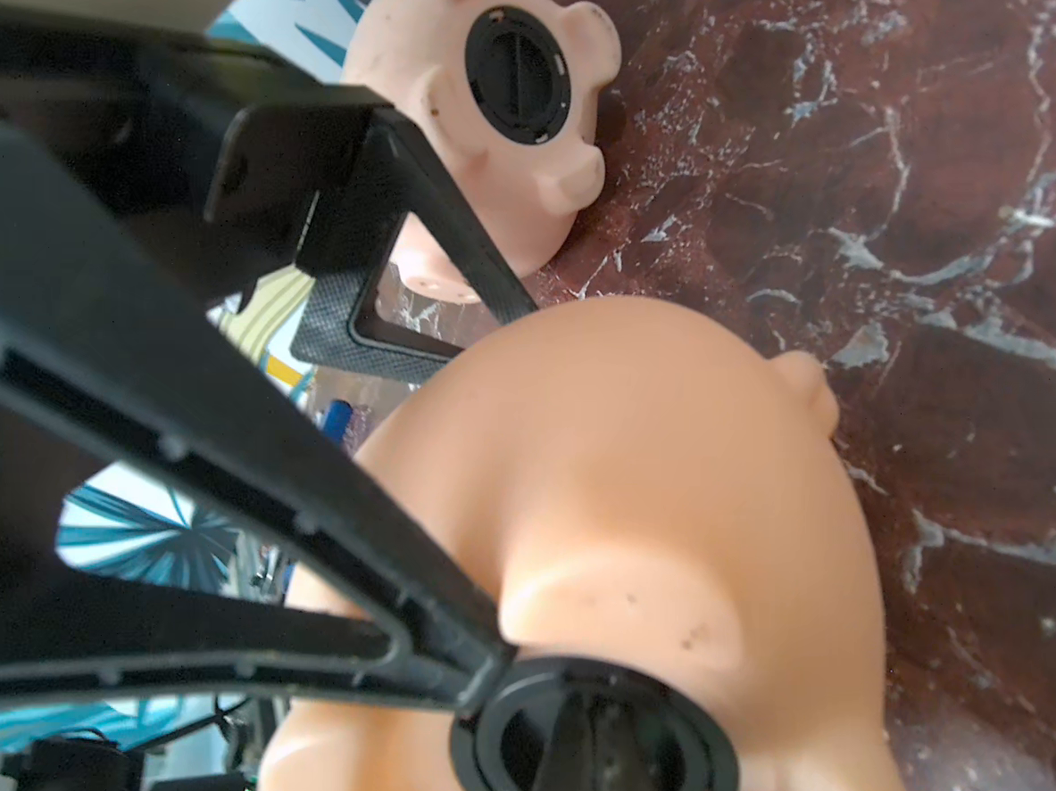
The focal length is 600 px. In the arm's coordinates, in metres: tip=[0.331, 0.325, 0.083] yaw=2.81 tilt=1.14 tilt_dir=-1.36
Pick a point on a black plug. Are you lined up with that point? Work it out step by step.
Black plug: at (709, 771)
Where the gripper would land if it went straight down: (592, 729)
Offset right in the picture ≈ 0.019 m
Offset up in the picture ≈ -0.004 m
Picture right, in the arm's axes = (cos(yaw), sin(yaw)) = (cos(2.81), sin(2.81)) = (-0.946, 0.326)
Picture up, in the arm's axes = (-sin(yaw), cos(yaw)) = (-0.326, -0.946)
Move = offset right × picture right + offset up × picture up = 0.019 × (-0.946, 0.326) + (-0.004) × (-0.326, -0.946) = (-0.017, 0.010) m
New position = tip + move = (0.331, 0.325) + (-0.017, 0.010) = (0.314, 0.335) m
Length of the move = √((-0.017)² + 0.010²) = 0.01972 m
Lined up (within 0.02 m)? 0.01972 < 0.02, so yes
